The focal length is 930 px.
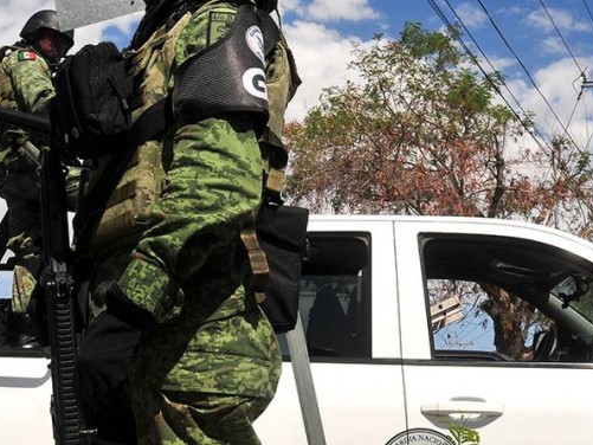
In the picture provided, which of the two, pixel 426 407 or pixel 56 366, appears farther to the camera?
pixel 426 407

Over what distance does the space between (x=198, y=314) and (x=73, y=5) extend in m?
1.43

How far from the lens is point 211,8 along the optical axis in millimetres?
2028

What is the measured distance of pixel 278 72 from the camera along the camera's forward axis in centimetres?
215

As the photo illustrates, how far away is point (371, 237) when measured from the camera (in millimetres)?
3122

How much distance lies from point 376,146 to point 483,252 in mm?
11508

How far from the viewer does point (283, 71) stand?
7.08 feet

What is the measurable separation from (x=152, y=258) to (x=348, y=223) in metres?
1.50

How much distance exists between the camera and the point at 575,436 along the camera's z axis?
2807 mm

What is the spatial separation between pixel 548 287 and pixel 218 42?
2.14 meters

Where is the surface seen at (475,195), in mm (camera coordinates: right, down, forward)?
(2786, -416, 14400)

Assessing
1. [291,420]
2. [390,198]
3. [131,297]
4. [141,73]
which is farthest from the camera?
[390,198]

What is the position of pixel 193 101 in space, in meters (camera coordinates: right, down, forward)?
(-0.21, -0.24, 1.85)

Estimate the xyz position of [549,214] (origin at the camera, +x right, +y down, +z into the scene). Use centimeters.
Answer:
(395, -12, 1438)

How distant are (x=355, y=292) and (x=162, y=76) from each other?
1321mm

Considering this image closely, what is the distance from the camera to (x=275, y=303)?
6.66 feet

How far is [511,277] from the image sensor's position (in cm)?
366

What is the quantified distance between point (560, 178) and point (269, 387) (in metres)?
13.6

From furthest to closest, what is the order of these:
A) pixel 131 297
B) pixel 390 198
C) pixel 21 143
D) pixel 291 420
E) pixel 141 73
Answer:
pixel 390 198, pixel 21 143, pixel 291 420, pixel 141 73, pixel 131 297

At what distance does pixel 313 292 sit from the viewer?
3.15 metres

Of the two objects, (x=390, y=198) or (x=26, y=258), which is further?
(x=390, y=198)

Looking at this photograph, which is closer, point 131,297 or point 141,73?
point 131,297

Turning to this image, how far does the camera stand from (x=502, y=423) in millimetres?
2823
